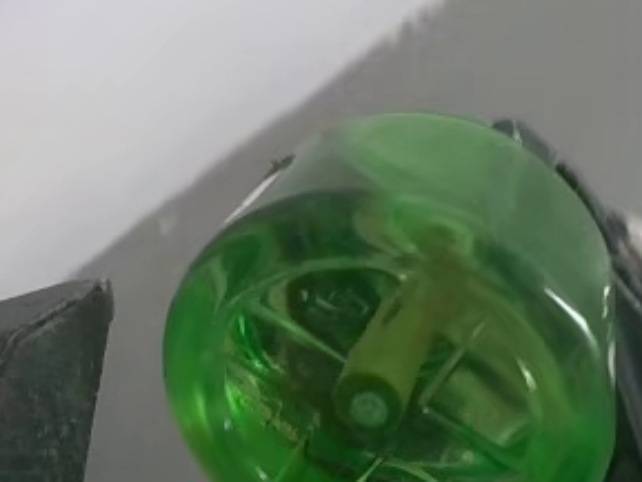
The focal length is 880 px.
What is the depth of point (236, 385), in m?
0.095
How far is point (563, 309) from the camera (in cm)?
8.1
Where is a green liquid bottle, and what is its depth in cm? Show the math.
Location: (387, 340)
Edges: (165, 347), (609, 347)
Apparent size = 609 − 165 = 444 px
Real size ≈ 4.5 cm
Distance = focal length × real size ÷ apparent size = 880 × 4.5 ÷ 444 = 8.9 cm
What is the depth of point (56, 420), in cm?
8.5
